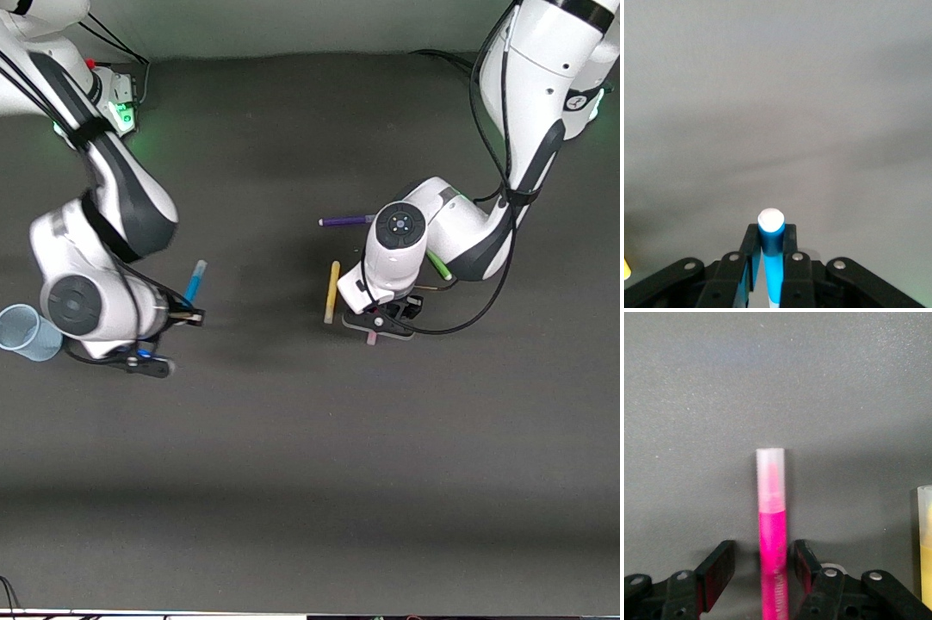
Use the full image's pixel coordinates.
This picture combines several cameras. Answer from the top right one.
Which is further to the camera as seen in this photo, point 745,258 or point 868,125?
point 868,125

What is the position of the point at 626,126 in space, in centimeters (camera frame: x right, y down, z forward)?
(-17.1, -3.1, 28.3)

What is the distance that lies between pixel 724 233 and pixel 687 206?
0.213 ft

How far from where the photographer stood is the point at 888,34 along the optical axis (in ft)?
0.782

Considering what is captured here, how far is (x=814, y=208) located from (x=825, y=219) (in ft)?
0.083

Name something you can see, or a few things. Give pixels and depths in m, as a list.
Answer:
- marker (771,238): 0.146 m

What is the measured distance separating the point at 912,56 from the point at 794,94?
0.412 ft

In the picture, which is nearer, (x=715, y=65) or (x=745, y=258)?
(x=745, y=258)

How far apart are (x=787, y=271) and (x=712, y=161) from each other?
216mm

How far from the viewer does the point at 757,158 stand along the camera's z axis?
0.299 metres

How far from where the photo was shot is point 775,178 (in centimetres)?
31.0

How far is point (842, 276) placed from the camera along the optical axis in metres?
0.102

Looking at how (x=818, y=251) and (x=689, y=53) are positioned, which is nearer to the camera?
(x=689, y=53)

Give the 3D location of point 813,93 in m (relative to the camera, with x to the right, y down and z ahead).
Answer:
(0.037, -0.065, 0.264)

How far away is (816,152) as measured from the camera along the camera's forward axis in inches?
11.61

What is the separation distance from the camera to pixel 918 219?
1.108 ft

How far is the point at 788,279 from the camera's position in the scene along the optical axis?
3.79 inches

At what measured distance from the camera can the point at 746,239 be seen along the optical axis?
141 millimetres
